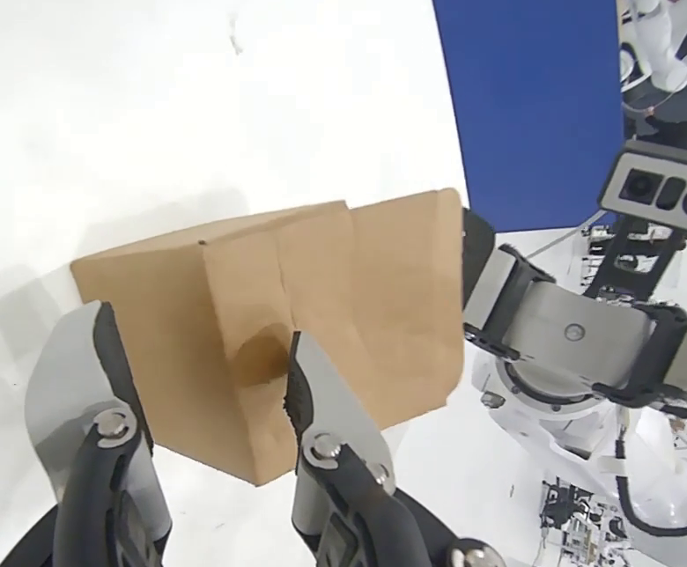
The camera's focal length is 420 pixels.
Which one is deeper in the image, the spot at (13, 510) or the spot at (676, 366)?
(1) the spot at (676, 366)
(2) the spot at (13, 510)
(1) the spot at (676, 366)
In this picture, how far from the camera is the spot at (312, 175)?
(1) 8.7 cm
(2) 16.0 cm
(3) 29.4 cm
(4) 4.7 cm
(3) 29.4 cm
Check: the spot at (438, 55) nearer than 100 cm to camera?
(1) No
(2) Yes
(2) Yes
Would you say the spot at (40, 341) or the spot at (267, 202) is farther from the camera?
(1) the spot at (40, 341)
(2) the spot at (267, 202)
(2) the spot at (267, 202)
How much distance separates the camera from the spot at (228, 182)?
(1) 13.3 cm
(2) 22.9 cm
(2) 22.9 cm
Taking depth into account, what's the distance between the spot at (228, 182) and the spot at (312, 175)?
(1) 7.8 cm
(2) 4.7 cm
(1) 7.8 cm
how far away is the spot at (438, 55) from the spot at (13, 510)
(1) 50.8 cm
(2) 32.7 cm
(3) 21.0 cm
(1) 50.8 cm
